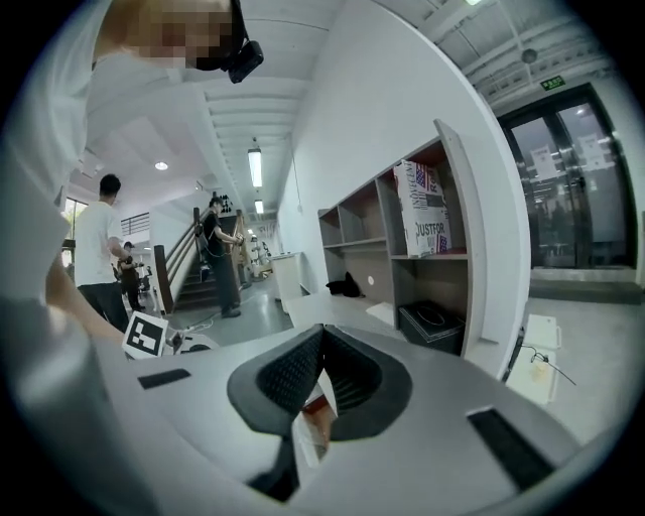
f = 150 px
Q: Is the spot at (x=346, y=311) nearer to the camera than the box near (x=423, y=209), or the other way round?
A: The box near (x=423, y=209).
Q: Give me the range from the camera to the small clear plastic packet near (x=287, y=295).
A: No small clear plastic packet in this image.
